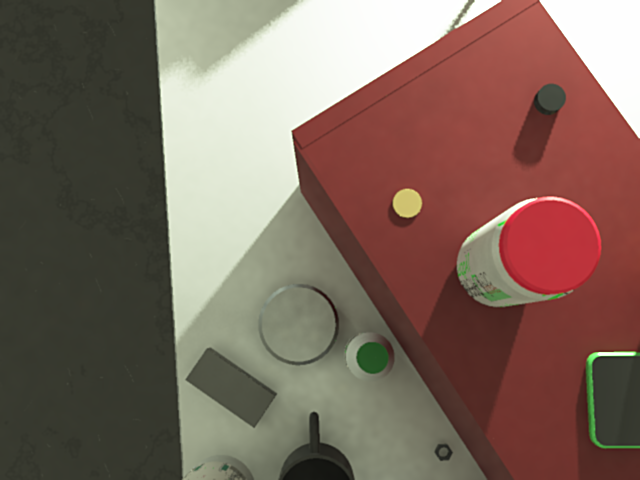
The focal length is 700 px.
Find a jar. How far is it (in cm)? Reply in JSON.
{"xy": [530, 253], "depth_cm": 42.6}
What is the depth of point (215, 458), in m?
0.730
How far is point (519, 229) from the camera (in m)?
0.428
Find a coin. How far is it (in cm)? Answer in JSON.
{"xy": [407, 203], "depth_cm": 57.3}
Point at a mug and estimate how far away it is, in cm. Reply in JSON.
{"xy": [316, 465], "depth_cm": 74.6}
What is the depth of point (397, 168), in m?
0.579
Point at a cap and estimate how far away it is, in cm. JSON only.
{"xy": [549, 99], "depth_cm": 57.4}
